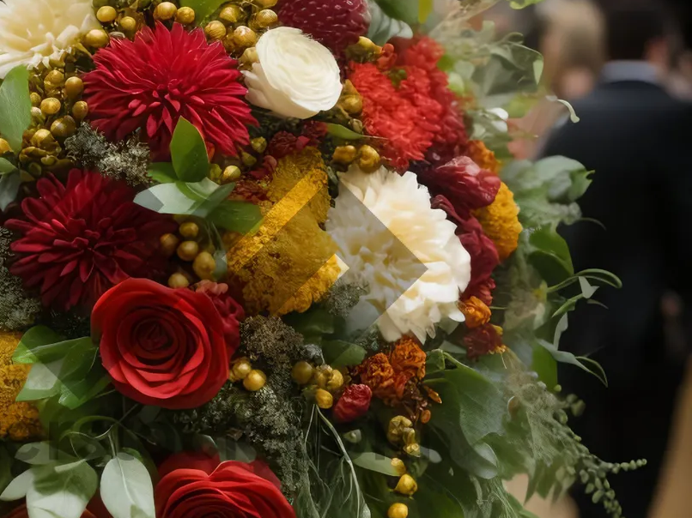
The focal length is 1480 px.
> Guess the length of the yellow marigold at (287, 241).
Probably 8.2 centimetres.
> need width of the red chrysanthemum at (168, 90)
About 7.8 centimetres across.
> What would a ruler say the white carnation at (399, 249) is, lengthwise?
I make the white carnation at (399, 249) about 8.7 centimetres.
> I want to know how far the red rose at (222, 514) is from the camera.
Its depth is about 68.3 centimetres.
